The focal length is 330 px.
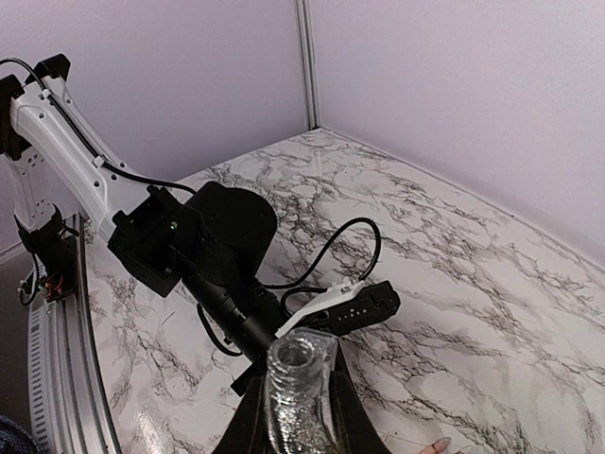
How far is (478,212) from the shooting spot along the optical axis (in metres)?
0.543

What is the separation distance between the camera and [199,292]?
28.0cm

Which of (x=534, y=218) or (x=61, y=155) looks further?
(x=534, y=218)

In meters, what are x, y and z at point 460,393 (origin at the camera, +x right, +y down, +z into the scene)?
(0.182, 0.185, 0.293)

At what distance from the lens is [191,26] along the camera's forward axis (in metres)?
0.669

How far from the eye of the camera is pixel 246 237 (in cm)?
22.6

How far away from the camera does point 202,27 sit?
0.688m

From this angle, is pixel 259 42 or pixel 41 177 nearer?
pixel 41 177

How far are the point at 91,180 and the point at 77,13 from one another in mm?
568

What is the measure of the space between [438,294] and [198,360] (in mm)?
327

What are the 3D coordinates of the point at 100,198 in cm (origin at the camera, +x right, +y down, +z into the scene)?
(-17.2, -2.4, 25.5)

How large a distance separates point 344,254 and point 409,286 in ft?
0.376

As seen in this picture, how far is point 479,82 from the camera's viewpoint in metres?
0.501

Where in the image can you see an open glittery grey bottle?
(301,364)

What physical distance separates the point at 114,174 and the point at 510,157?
2.050 feet

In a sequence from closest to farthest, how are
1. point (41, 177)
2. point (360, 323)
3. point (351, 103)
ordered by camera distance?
point (360, 323), point (41, 177), point (351, 103)

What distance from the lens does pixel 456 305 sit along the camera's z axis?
39.2cm

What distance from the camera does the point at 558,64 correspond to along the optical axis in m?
0.356
